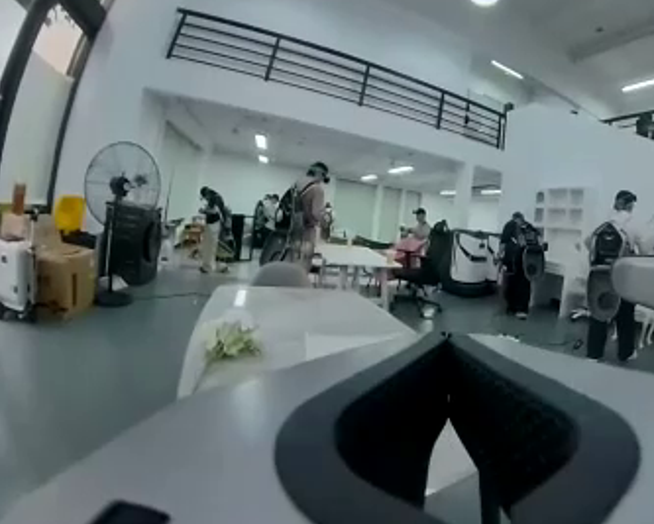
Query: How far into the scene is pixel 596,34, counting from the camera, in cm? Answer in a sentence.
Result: Pixel 596,34 appears at a camera distance of 368cm.
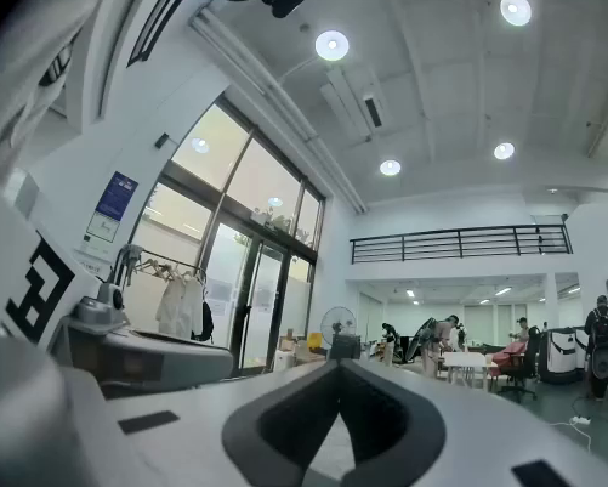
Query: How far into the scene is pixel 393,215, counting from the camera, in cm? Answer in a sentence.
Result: Pixel 393,215 appears at a camera distance of 522cm.
